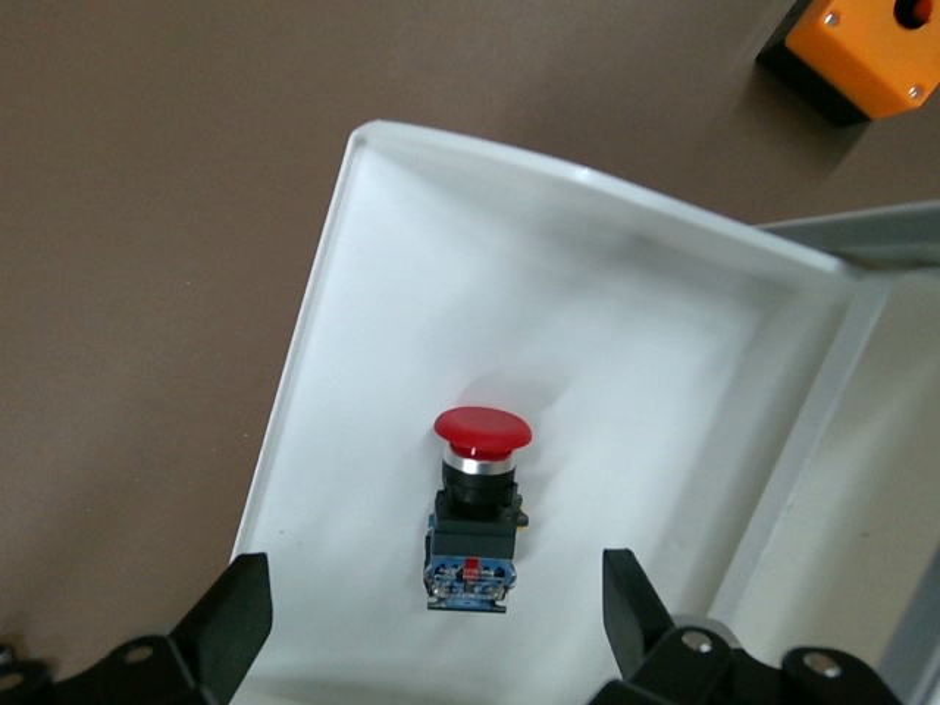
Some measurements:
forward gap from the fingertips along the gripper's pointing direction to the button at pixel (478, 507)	55 mm.
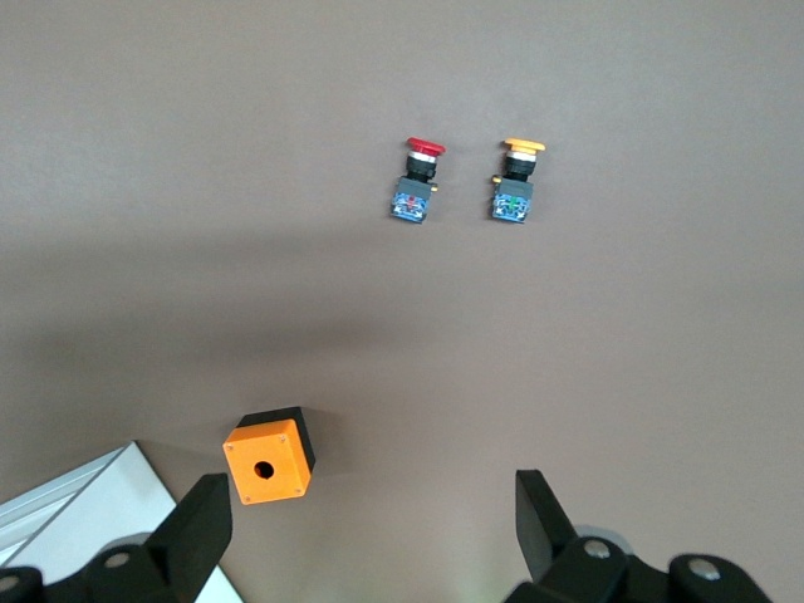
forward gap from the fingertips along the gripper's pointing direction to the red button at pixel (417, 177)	329 mm.
